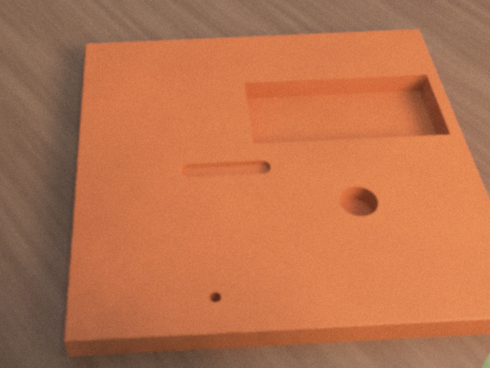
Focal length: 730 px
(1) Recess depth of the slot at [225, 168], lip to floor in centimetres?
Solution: 0.3 cm
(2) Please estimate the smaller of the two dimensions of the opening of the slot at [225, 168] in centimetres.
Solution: 0.9 cm
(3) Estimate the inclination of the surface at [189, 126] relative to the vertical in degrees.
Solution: 90 degrees
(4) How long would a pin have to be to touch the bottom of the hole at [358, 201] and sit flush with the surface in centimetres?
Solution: 0.9 cm
